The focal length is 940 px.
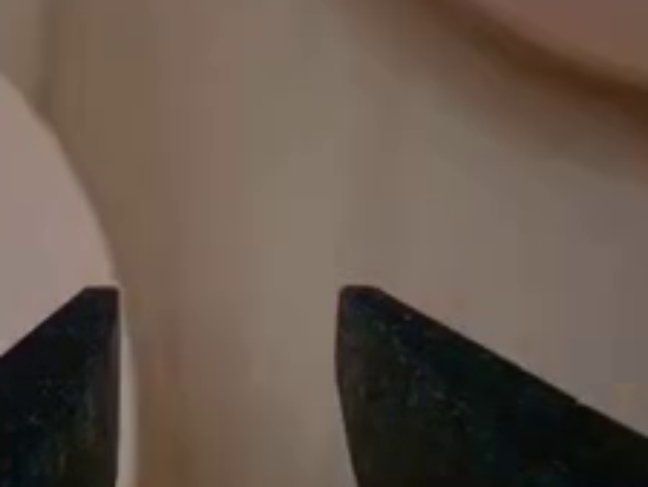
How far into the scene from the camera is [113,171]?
0.18 meters

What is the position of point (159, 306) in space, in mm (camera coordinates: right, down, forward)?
(-31, 12, 175)

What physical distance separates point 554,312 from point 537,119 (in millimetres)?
38

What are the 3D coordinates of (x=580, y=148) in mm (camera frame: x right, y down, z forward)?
(48, -19, 191)

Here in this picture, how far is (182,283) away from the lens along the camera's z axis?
17.7 cm

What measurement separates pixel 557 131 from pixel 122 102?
0.09m

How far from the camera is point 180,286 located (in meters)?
0.18

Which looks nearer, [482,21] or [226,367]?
[226,367]

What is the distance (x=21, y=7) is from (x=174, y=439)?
94 mm

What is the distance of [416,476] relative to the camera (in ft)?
0.28

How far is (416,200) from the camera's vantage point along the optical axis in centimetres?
18.5

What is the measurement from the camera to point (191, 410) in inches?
6.75

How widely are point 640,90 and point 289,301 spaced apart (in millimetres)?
82

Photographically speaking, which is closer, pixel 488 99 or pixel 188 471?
pixel 188 471

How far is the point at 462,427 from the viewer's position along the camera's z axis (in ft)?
0.25

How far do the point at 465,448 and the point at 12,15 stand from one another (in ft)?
0.48

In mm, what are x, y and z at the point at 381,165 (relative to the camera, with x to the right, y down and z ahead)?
(10, -15, 186)

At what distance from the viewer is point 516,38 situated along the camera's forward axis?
0.641 feet

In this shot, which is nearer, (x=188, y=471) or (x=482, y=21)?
(x=188, y=471)

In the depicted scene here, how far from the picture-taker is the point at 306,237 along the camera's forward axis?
18.1cm

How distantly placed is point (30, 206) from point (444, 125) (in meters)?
0.08
